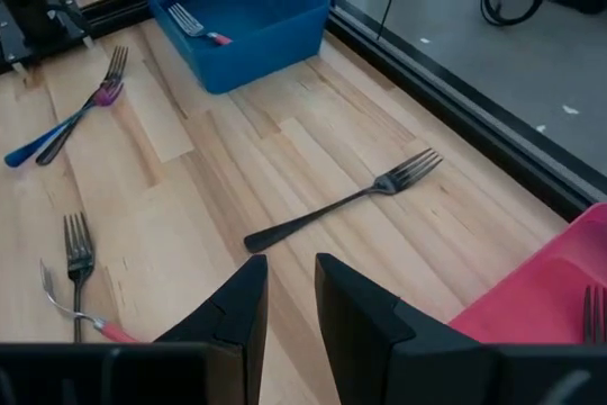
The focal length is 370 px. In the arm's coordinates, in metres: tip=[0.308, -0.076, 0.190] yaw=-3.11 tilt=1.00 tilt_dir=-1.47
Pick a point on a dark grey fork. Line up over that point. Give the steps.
Dark grey fork: pixel (79, 243)
Where the gripper would land: (304, 389)
Gap right in the picture ≈ -0.211 m
Gap up in the picture ≈ 0.131 m
Picture right, in the arm's axes = (cos(yaw), sin(yaw)) = (cos(-3.11), sin(-3.11)) = (-1.000, -0.032)
Picture up, in the arm's axes = (-sin(yaw), cos(yaw)) = (0.032, -1.000)
Move = gap right × picture right + gap up × picture up = -0.211 × (-1.000, -0.032) + 0.131 × (0.032, -1.000) = (0.215, -0.124) m
Target = tip + move = (0.308, -0.076) + (0.215, -0.124) = (0.523, -0.200) m
Length of the move = √(0.215² + (-0.124)²) = 0.248 m
Lined up before moving (within 0.02 m)? 0.248 ≥ 0.02, so no
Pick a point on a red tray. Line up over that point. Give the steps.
Red tray: pixel (528, 311)
Where the gripper would land: (304, 389)
Gap right in the picture ≈ 0.178 m
Gap up in the picture ≈ 0.052 m
Picture right, in the arm's axes = (cos(yaw), sin(yaw)) = (cos(-3.11), sin(-3.11)) = (-1.000, -0.032)
Picture up, in the arm's axes = (-sin(yaw), cos(yaw)) = (0.032, -1.000)
Move = gap right × picture right + gap up × picture up = 0.178 × (-1.000, -0.032) + 0.052 × (0.032, -1.000) = (-0.176, -0.058) m
Target = tip + move = (0.308, -0.076) + (-0.176, -0.058) = (0.132, -0.134) m
Length of the move = √((-0.176)² + (-0.058)²) = 0.185 m
Lined up before moving (within 0.02 m)? 0.185 ≥ 0.02, so no
